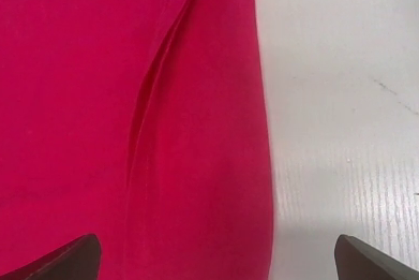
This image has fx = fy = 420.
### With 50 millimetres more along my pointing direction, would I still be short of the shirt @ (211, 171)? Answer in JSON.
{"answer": true}

